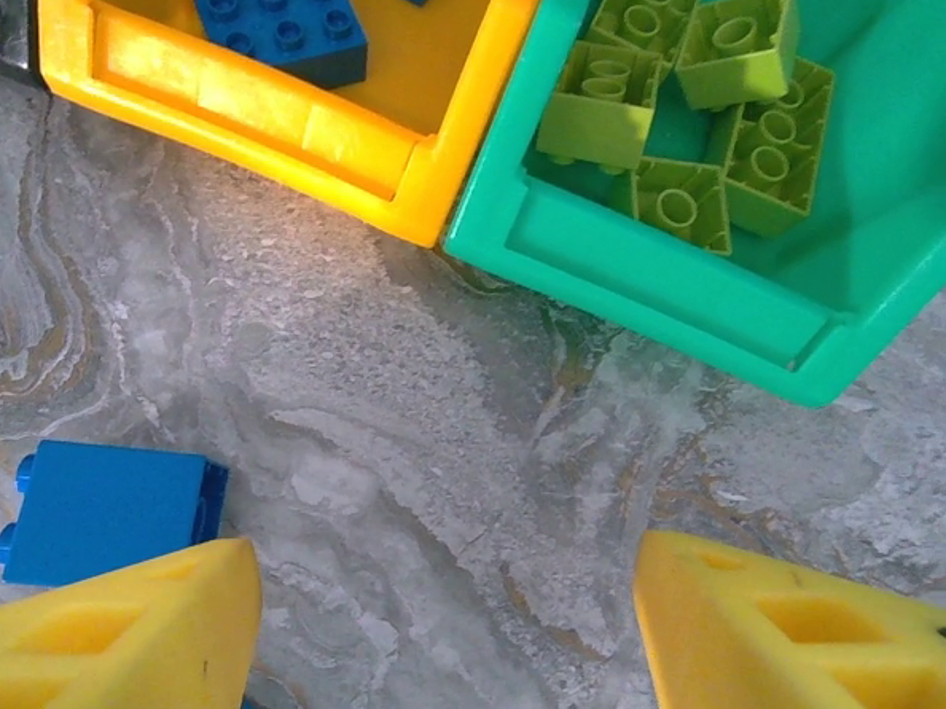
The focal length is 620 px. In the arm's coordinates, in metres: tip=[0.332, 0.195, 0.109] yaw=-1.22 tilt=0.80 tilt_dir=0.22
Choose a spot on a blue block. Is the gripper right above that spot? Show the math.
Blue block: at (105, 509)
Going straight down, the gripper lands at: (407, 563)
Gap right in the image ~ -0.072 m
Gap up in the image ~ 0.013 m
Image right, in the arm's axes = (cos(yaw), sin(yaw)) = (cos(-1.22), sin(-1.22)) = (0.344, -0.939)
Image up, in the arm's axes = (-sin(yaw), cos(yaw)) = (0.939, 0.344)
Move = gap right * image right + gap up * image up = -0.072 * (0.344, -0.939) + 0.013 * (0.939, 0.344) = (-0.013, 0.072) m
Target = tip + move = (0.332, 0.195) + (-0.013, 0.072) = (0.319, 0.267) m
Length of the move = sqrt((-0.013)**2 + 0.072**2) = 0.073 m
Lined up (within 0.02 m)? 0.073 >= 0.02, so no
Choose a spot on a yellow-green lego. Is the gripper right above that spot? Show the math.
Yellow-green lego: at (738, 51)
Going straight down, the gripper lands at: (407, 563)
Gap right in the image ~ 0.104 m
Gap up in the image ~ 0.153 m
Image right, in the arm's axes = (cos(yaw), sin(yaw)) = (cos(-1.22), sin(-1.22)) = (0.344, -0.939)
Image up, in the arm's axes = (-sin(yaw), cos(yaw)) = (0.939, 0.344)
Move = gap right * image right + gap up * image up = 0.104 * (0.344, -0.939) + 0.153 * (0.939, 0.344) = (0.179, -0.045) m
Target = tip + move = (0.332, 0.195) + (0.179, -0.045) = (0.511, 0.150) m
Length of the move = sqrt(0.179**2 + (-0.045)**2) = 0.185 m
Lined up (within 0.02 m)? 0.185 >= 0.02, so no
